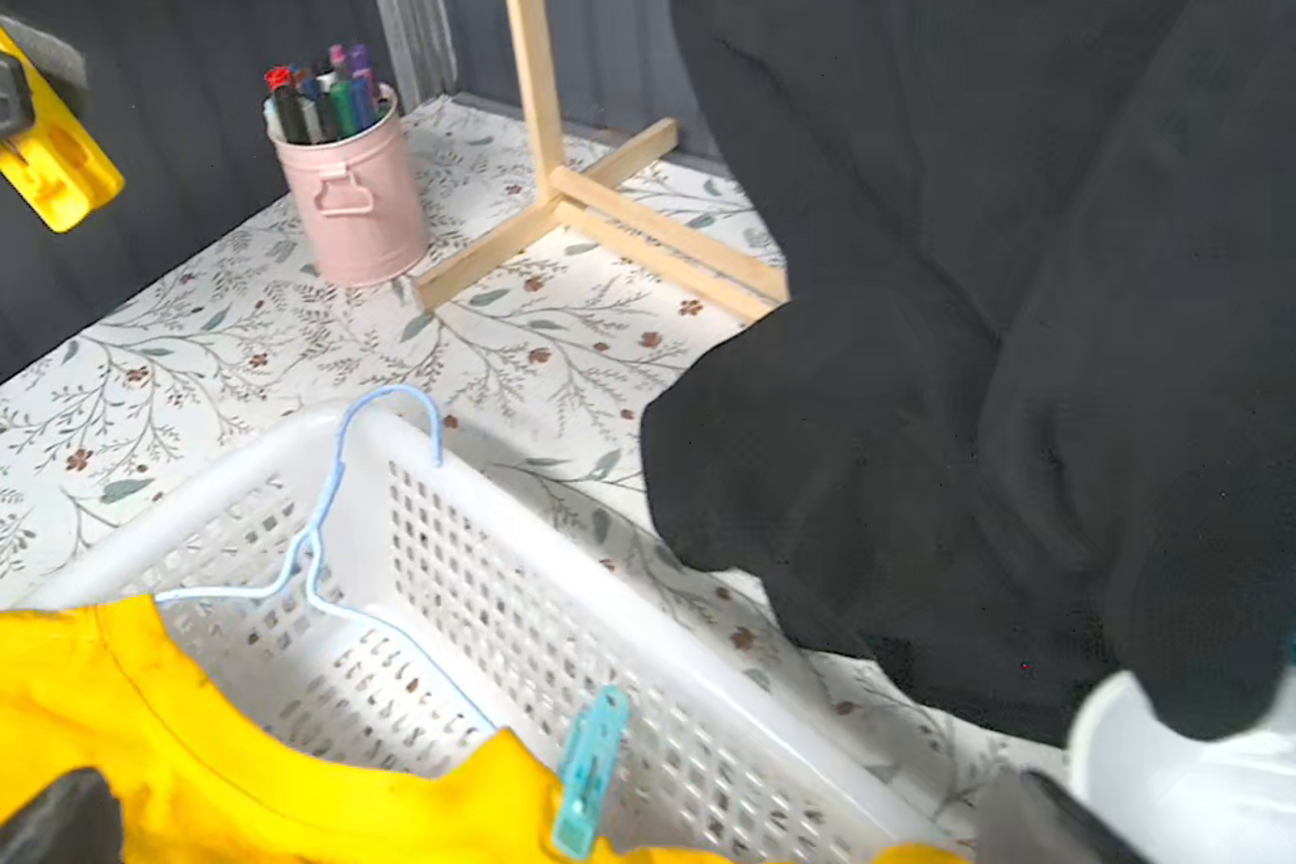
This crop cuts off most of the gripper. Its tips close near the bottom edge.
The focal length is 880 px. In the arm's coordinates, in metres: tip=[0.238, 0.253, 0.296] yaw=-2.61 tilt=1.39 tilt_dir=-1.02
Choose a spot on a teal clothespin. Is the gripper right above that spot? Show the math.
Teal clothespin: pixel (590, 770)
Spot straight below the gripper: below the picture
Gap right in the picture ~ -0.018 m
Gap up in the picture ~ 0.110 m
Picture right, in the arm's axes = (cos(yaw), sin(yaw)) = (cos(-2.61), sin(-2.61)) = (-0.862, -0.507)
Picture up, in the arm's axes = (-sin(yaw), cos(yaw)) = (0.507, -0.862)
Move = gap right * picture right + gap up * picture up = -0.018 * (-0.862, -0.507) + 0.110 * (0.507, -0.862) = (0.071, -0.086) m
New position = tip + move = (0.238, 0.253) + (0.071, -0.086) = (0.309, 0.167) m
Distance to move = sqrt(0.071**2 + (-0.086)**2) = 0.112 m
Lined up (within 0.02 m)? 0.112 >= 0.02, so no
